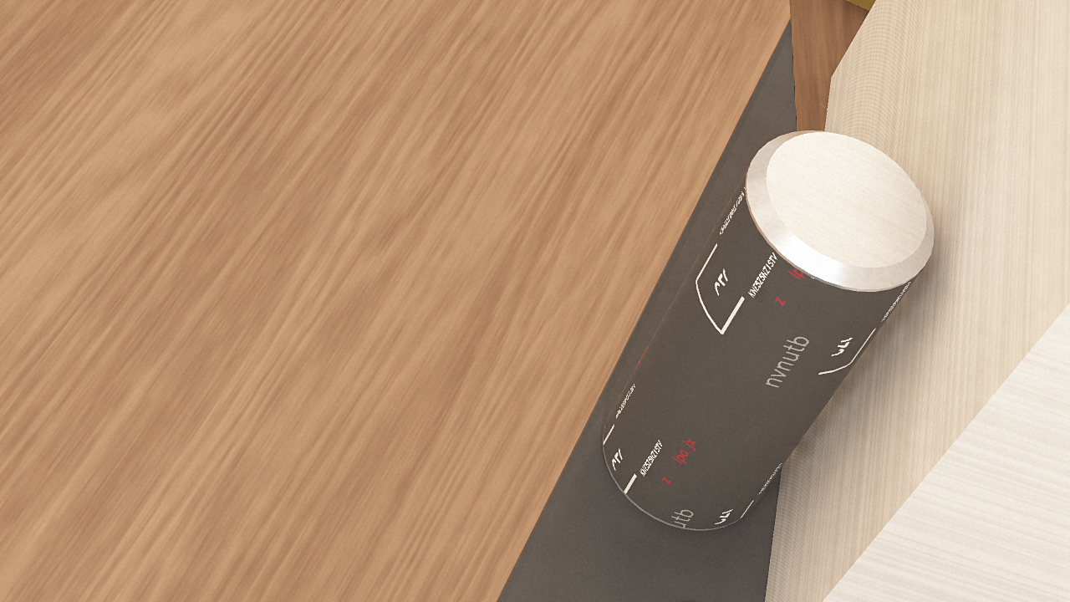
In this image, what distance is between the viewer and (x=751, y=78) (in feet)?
6.454

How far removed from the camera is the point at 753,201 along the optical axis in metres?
0.516

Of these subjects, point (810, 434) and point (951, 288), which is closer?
point (951, 288)

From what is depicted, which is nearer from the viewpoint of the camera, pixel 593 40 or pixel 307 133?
pixel 307 133

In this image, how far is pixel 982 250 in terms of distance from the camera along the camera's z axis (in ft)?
1.660

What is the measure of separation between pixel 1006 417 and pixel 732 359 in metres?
0.093

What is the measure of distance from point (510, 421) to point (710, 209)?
965mm

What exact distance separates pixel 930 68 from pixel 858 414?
0.382 feet

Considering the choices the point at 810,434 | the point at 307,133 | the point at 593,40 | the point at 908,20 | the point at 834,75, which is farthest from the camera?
the point at 593,40

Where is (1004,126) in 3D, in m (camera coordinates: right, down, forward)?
(0.123, -0.046, 0.521)

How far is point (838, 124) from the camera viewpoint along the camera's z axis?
0.710 meters

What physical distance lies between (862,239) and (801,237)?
0.69 inches

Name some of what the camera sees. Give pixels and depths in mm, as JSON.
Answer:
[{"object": "can", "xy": [766, 326], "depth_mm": 528}]

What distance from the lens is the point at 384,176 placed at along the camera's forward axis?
5.781 ft

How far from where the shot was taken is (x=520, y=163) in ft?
5.958

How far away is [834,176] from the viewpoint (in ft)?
1.722

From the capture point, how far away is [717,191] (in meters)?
0.698

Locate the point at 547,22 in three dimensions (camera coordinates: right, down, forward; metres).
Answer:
(0.013, -0.271, 1.934)
